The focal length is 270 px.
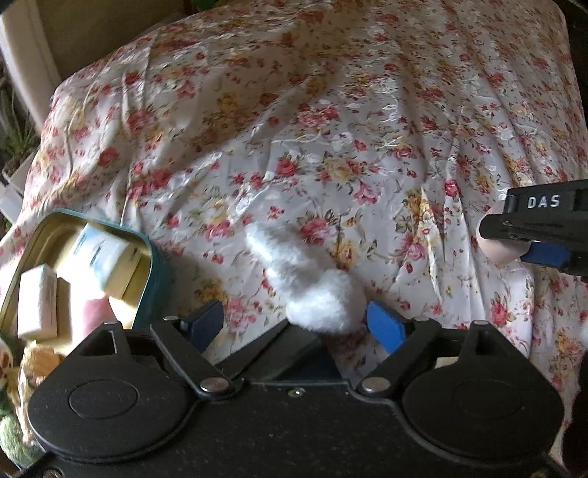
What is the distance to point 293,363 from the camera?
154 millimetres

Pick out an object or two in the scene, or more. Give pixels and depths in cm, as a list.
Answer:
- fluffy white cotton wad (312, 283): 17.9 cm
- rumpled floral bedspread (330, 121): 30.6 cm

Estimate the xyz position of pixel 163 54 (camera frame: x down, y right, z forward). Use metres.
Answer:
(-0.244, -0.175, 0.269)

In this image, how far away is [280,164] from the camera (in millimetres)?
276

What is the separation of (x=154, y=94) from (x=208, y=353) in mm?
271

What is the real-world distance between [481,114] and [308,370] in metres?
0.446

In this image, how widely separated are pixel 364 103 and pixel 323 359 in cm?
31.4

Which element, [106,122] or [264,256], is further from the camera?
[106,122]

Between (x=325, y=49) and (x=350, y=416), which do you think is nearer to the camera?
(x=350, y=416)

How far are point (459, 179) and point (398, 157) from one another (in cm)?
7.6

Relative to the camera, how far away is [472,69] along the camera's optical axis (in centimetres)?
35.9

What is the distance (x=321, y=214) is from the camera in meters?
0.252

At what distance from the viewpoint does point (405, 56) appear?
1.243ft

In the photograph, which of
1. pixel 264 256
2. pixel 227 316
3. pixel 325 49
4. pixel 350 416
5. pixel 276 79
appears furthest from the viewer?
pixel 325 49

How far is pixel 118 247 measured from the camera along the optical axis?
0.674 ft

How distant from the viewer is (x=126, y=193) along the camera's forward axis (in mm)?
264

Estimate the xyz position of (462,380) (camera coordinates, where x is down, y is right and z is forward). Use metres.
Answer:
(0.036, 0.042, 0.054)

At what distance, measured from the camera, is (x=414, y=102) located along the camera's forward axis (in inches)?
13.03
